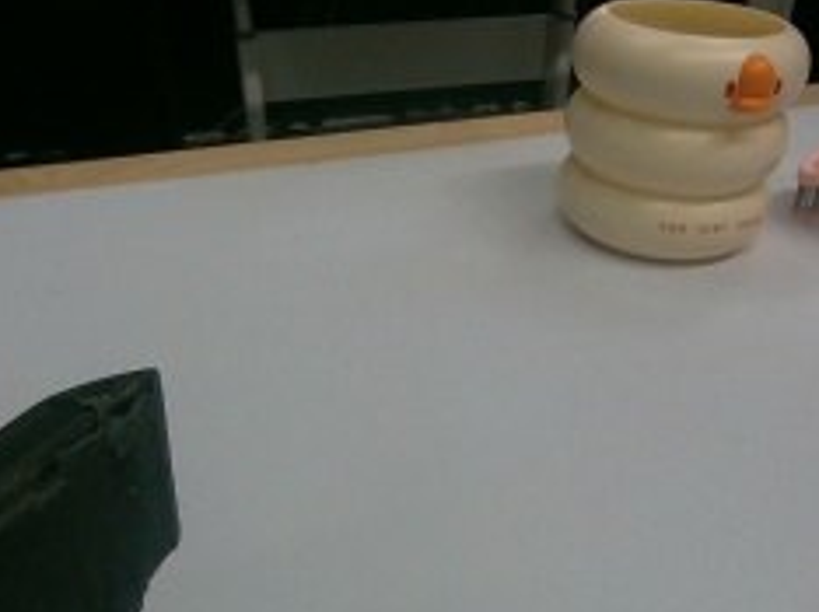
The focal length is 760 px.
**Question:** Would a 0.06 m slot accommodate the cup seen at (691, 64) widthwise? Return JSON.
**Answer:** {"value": false}

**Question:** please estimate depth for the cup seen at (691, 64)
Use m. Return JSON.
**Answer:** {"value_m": 0.302}

